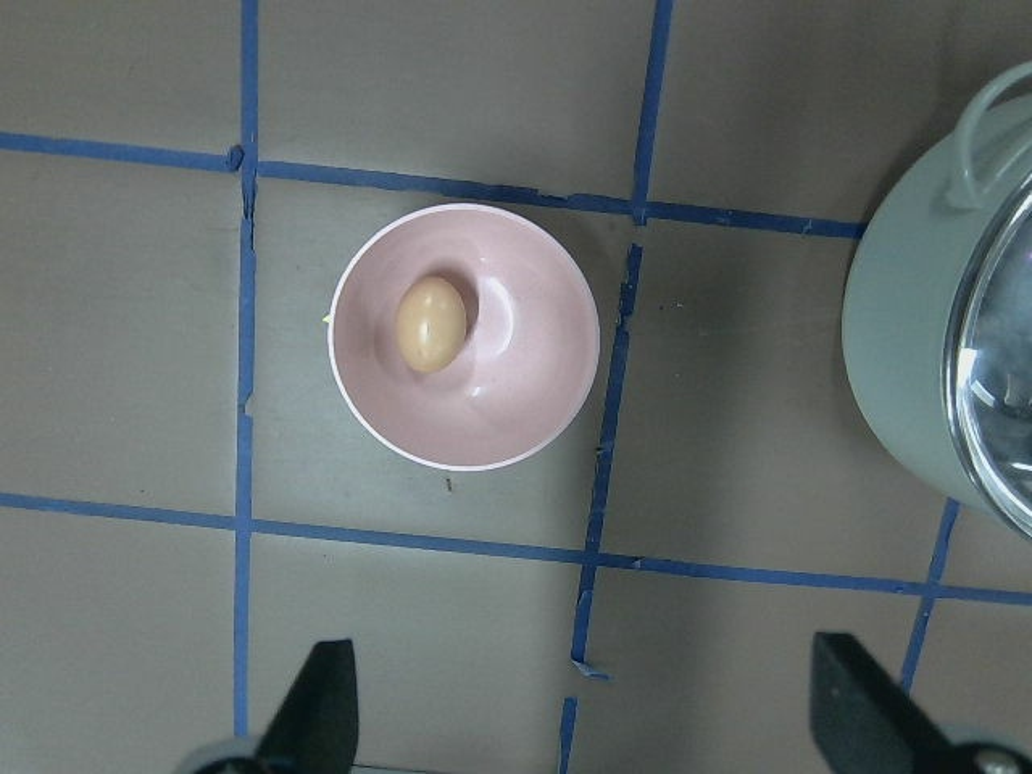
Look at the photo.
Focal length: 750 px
Any idea how wide the egg is in cm? Spell it out.
Four centimetres.

